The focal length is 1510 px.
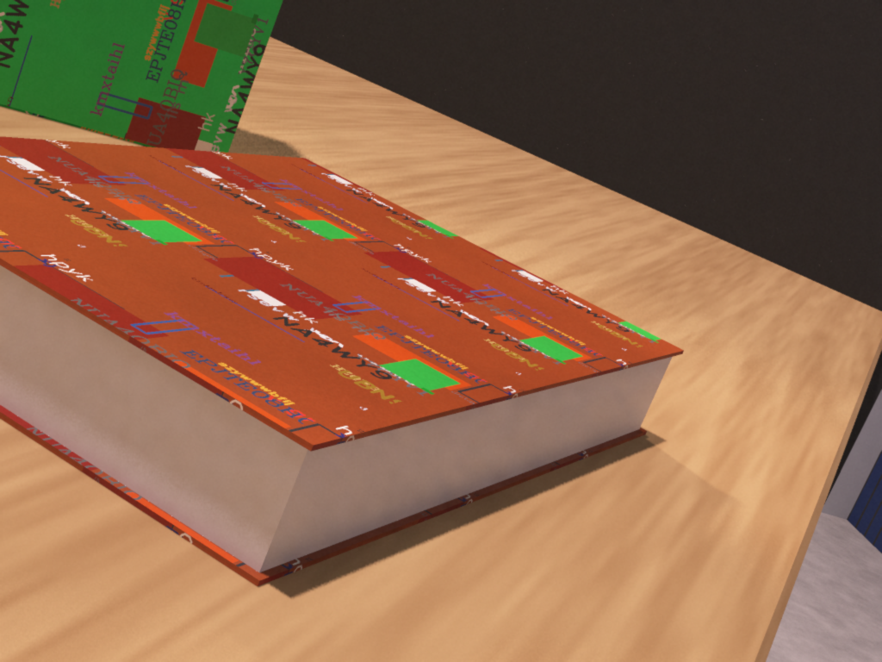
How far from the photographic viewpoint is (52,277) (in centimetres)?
23.7

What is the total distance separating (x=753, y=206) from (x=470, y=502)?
516 millimetres

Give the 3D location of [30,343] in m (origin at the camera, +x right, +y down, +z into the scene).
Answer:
(-0.065, 0.002, 0.237)

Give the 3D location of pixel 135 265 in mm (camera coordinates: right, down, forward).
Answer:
(-53, -11, 260)

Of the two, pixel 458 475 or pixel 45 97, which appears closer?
pixel 458 475

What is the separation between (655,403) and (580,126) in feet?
1.33

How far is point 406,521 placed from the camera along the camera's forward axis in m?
0.26

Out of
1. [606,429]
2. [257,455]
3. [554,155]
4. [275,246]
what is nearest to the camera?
[257,455]

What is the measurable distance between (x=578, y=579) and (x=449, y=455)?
0.03 m

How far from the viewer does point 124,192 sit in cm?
30.3

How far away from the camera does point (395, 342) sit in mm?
277

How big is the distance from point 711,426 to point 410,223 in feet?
0.33

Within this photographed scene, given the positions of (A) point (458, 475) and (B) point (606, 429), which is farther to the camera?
(B) point (606, 429)

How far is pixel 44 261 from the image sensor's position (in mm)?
243

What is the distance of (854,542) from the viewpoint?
375.5 centimetres

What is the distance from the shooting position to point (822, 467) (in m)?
0.41

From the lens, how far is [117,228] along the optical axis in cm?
27.7
